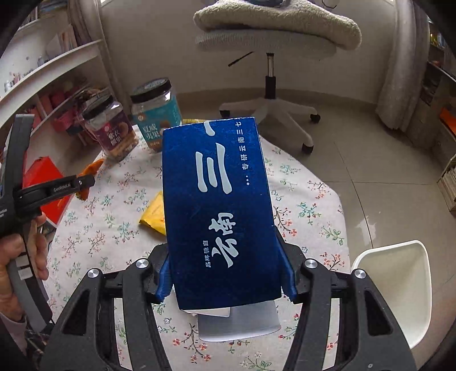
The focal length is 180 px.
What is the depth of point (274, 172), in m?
0.34
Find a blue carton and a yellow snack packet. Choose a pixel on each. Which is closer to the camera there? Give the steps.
Blue carton: at (222, 241), depth: about 9.0 cm
Yellow snack packet: at (152, 217), depth: about 27.0 cm
Comparison: 9.0 < 27.0
Answer: blue carton
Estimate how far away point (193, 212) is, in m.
0.09
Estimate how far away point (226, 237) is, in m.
0.09
